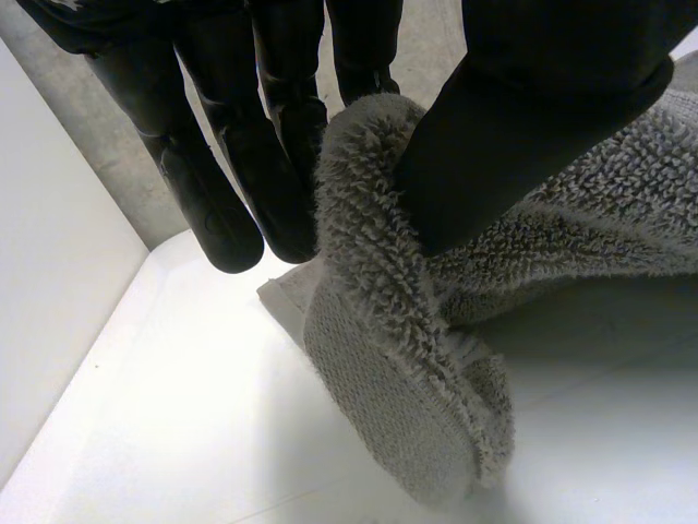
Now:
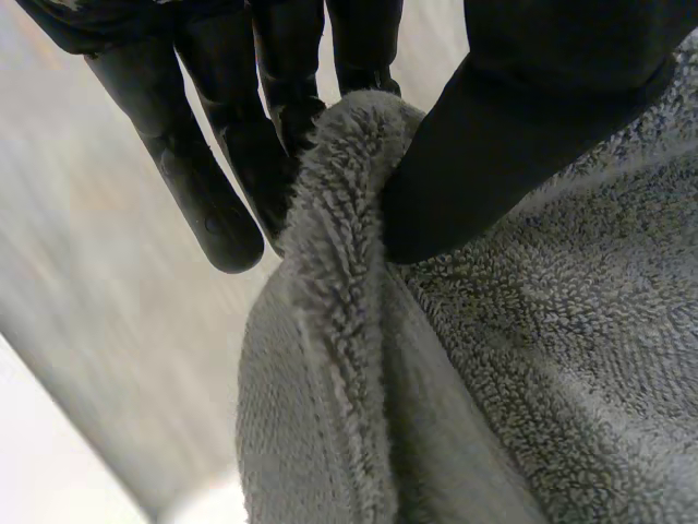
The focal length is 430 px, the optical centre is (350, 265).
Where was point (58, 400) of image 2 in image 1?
[55, 115]
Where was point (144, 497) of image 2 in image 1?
[135, 220]
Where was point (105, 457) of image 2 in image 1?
[100, 177]
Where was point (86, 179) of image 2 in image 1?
out of view
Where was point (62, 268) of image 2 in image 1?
out of view
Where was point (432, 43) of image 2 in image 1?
out of view
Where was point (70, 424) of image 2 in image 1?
[68, 137]
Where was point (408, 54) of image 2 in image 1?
out of view
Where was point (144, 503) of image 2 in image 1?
[135, 225]
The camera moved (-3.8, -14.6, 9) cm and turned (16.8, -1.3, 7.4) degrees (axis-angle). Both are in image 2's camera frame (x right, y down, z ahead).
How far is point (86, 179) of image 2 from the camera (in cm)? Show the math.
In image 1: out of view, so can't triangulate
Depth: about 50.8 cm
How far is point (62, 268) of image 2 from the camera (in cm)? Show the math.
In image 1: out of view, so can't triangulate
Depth: about 51.7 cm
